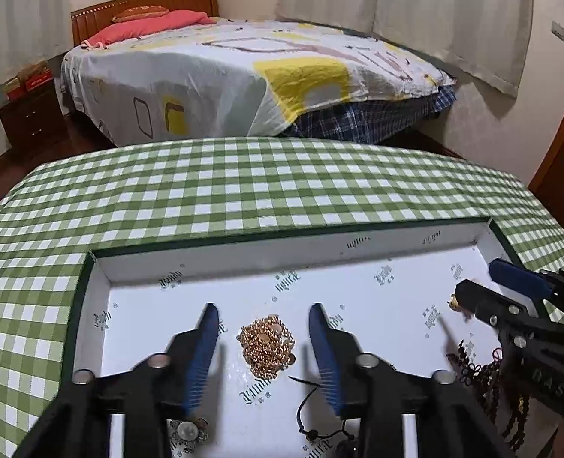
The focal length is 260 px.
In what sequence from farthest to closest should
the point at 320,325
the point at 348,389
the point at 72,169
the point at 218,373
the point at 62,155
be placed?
the point at 62,155 → the point at 72,169 → the point at 218,373 → the point at 320,325 → the point at 348,389

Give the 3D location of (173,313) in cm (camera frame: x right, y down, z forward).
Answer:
(-6.6, 5.1, 14.6)

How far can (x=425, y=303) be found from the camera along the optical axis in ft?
0.545

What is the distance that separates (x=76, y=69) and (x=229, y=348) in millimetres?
1652

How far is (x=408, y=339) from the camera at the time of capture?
0.147 meters

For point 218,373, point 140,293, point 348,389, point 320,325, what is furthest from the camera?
point 140,293

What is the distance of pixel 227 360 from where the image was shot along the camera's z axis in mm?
131

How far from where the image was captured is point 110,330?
0.131 m

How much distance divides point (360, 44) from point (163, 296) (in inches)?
47.05

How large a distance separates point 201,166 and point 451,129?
1609 mm

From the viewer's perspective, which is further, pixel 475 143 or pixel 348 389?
pixel 475 143

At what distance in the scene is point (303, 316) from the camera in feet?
0.505

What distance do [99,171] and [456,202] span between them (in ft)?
1.494

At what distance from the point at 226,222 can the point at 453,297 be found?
198 mm

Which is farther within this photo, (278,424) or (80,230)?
(80,230)

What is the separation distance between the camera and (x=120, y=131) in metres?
0.747

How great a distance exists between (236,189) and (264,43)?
46.3 centimetres

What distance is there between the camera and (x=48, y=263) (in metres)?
0.162

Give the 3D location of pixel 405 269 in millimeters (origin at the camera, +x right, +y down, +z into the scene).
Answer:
(95, 29, 185)

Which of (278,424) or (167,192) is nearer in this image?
(278,424)

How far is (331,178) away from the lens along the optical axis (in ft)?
0.934

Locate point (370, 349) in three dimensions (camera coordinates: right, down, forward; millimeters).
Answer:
(55, 72, 142)

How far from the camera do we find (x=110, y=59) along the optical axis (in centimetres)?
59.9
